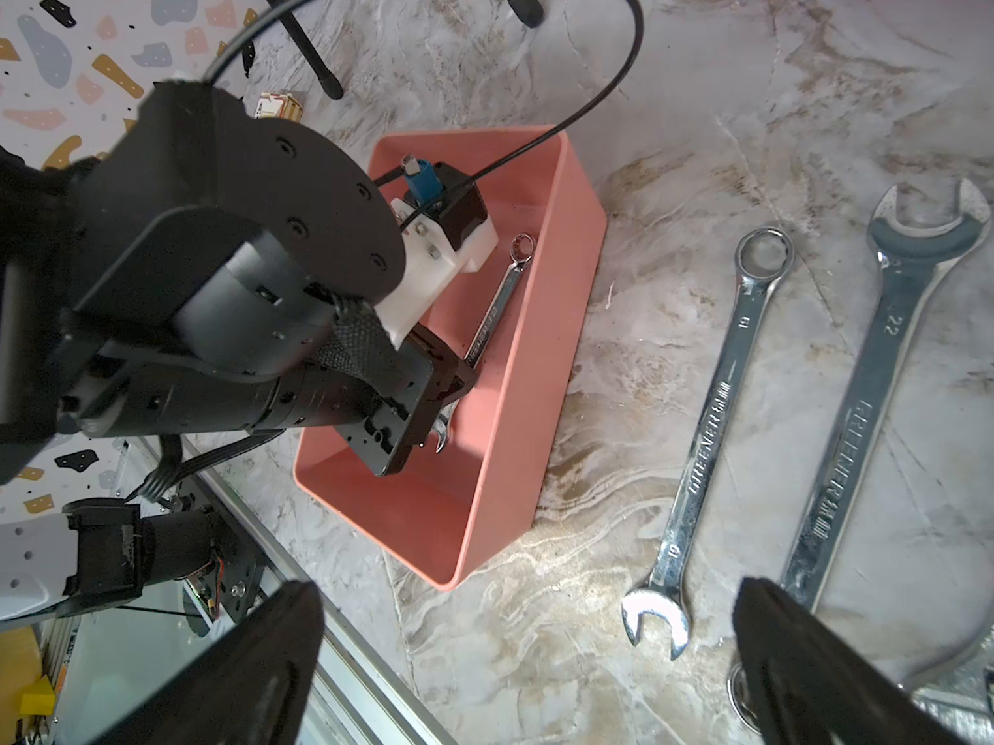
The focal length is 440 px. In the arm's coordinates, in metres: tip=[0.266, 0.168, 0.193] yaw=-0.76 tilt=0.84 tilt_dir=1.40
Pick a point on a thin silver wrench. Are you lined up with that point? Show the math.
Thin silver wrench: at (520, 248)
Where the gripper would land if it went straight down: (700, 511)
Offset right in the picture ~ -0.115 m
Offset up in the picture ~ 0.167 m
Picture right, in the arm's axes = (cos(yaw), sin(yaw)) = (cos(-0.76), sin(-0.76)) = (0.725, -0.689)
Picture up, in the arm's axes = (-sin(yaw), cos(yaw)) = (0.689, 0.725)
Move = offset right * picture right + offset up * picture up = -0.115 * (0.725, -0.689) + 0.167 * (0.689, 0.725) = (0.032, 0.200) m
New position = tip + move = (0.266, 0.168) + (0.032, 0.200) = (0.298, 0.368) m
Distance to move = sqrt(0.032**2 + 0.200**2) = 0.203 m
Lined up (within 0.02 m)? 0.203 >= 0.02, so no
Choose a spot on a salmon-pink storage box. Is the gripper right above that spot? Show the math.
Salmon-pink storage box: at (406, 515)
Where the gripper would land if it went straight down: (700, 511)
Offset right in the picture ~ -0.181 m
Offset up in the picture ~ -0.010 m
Picture right, in the arm's axes = (cos(yaw), sin(yaw)) = (cos(-0.76), sin(-0.76)) = (0.725, -0.689)
Picture up, in the arm's axes = (-sin(yaw), cos(yaw)) = (0.689, 0.725)
Move = offset right * picture right + offset up * picture up = -0.181 * (0.725, -0.689) + (-0.010) * (0.689, 0.725) = (-0.138, 0.117) m
New position = tip + move = (0.266, 0.168) + (-0.138, 0.117) = (0.128, 0.285) m
Distance to move = sqrt((-0.138)**2 + 0.117**2) = 0.181 m
Lined up (within 0.02 m)? 0.181 >= 0.02, so no
